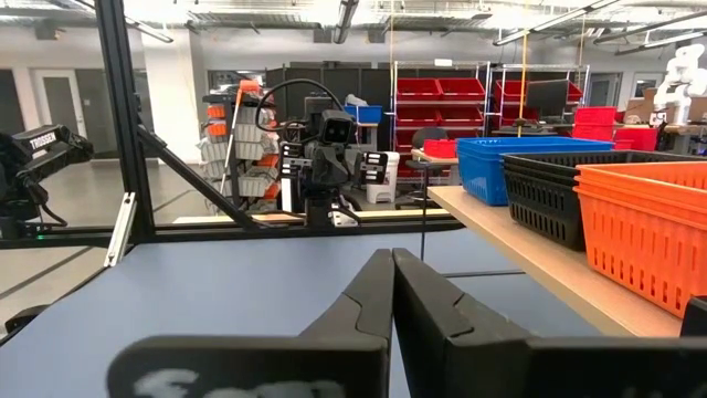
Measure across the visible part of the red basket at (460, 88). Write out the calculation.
Physical span ≈ 46.8 cm
Edges: (441, 89), (483, 89)
Span in pixels = 483 - 441 = 42 px
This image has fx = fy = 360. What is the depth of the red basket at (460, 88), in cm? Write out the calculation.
Depth = focal length * physical span / span in pixels = 360 * 46.8 / 42 = 401.1 cm
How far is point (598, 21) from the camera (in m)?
4.619
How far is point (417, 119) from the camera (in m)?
4.052
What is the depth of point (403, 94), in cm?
396.7
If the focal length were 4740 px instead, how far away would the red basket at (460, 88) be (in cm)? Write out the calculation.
Depth = focal length * physical span / span in pixels = 4740 * 46.8 / 42 = 5281.7 cm
